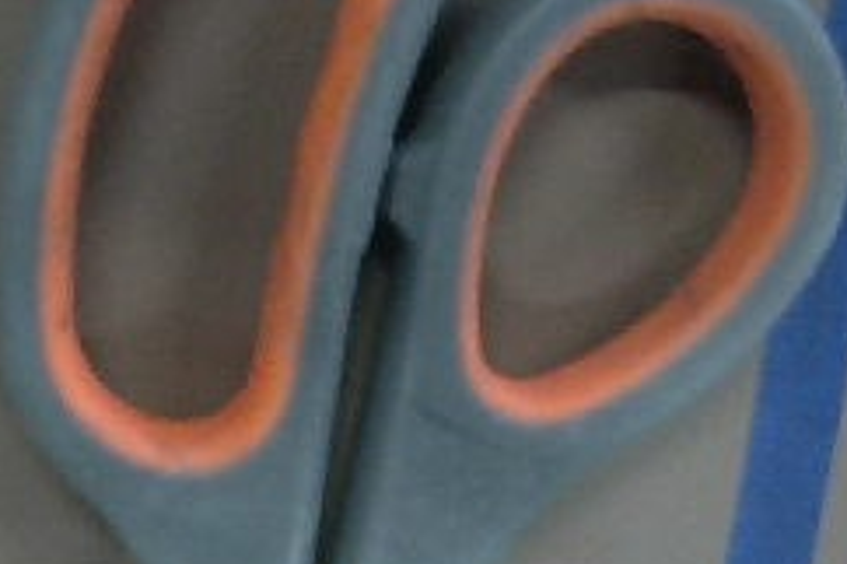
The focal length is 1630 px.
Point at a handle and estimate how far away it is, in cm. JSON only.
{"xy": [208, 495], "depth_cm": 15.2}
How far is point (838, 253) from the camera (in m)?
0.167
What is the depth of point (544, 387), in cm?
15.8
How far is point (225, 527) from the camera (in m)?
0.152
